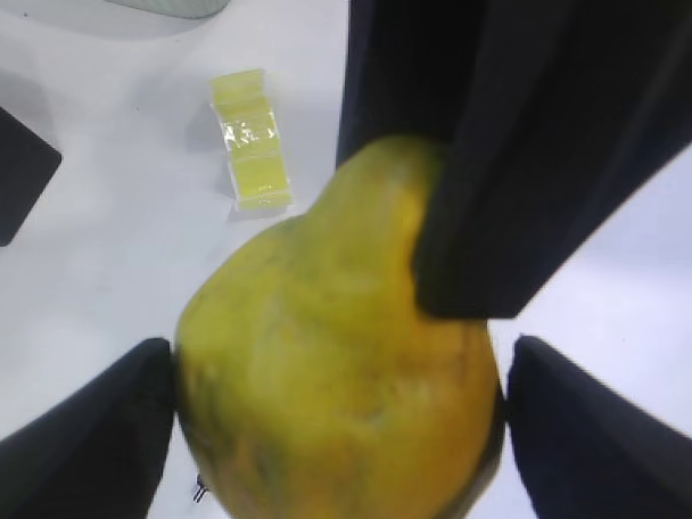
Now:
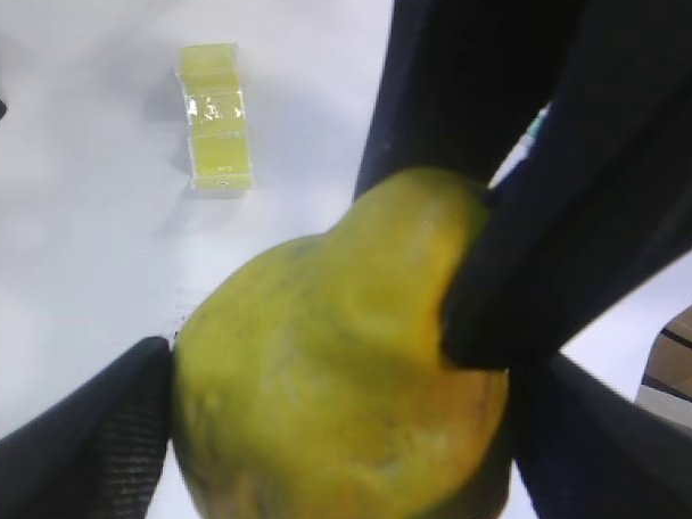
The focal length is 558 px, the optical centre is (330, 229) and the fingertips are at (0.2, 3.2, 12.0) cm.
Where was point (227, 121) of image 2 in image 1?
[262, 142]
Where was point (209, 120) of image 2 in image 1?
[246, 143]
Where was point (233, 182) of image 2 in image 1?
[274, 199]
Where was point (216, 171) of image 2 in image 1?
[258, 191]
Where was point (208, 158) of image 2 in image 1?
[249, 180]
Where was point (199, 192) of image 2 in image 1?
[243, 213]
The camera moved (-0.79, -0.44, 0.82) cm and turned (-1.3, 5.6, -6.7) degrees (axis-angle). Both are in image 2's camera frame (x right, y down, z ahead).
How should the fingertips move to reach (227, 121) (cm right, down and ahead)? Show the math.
In image 1: (262, 142)
Lens distortion: small
With the camera's turn undone = (262, 142) rotated by (1.3, -5.6, 6.7) degrees = (217, 117)
Disparity in x = 217 − 227 = -10 px
Pixels from centre = 217 − 330 = -113 px
Depth = (focal length × move right − pixels from centre × move ahead) ÷ disparity = (558 × (-0.79) − (-113) × 0.82) ÷ (-10) = (-440.82 − (-92.66)) ÷ (-10) = -348.16 ÷ (-10) = 34.8 cm
Right of the camera = (x − centre x) × depth ÷ focal length = (227 − 330) × 34.8 ÷ 558 = -6.4 cm
Down from the camera = (y − centre y) × depth ÷ focal length = (121 − 229) × 34.8 ÷ 558 = -6.7 cm
From the fingertips = (right, down, depth) − fingertips = (-6.4, -6.7, 34.8) − (0.2, 3.2, 12.0) = (-6.6, -9.9, 22.8) cm
Between the fingers? no
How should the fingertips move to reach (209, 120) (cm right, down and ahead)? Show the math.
In image 1: (246, 143)
Lens distortion: small
With the camera's turn undone = (246, 143) rotated by (1.3, -5.6, 6.7) degrees = (201, 116)
Disparity in x = 201 − 209 = -8 px, too small to triangulate
Estimated depth ≈ 35.7 cm
Right of the camera = (x − centre x) × depth ÷ focal length = (209 − 330) × 35.7 ÷ 558 = -7.7 cm
Down from the camera = (y − centre y) × depth ÷ focal length = (120 − 229) × 35.7 ÷ 558 = -7.0 cm
From the fingertips = (right, down, depth) − fingertips = (-7.7, -7.0, 35.7) − (0.2, 3.2, 12.0) = (-7.9, -10.2, 23.7) cm
Between the fingers? no
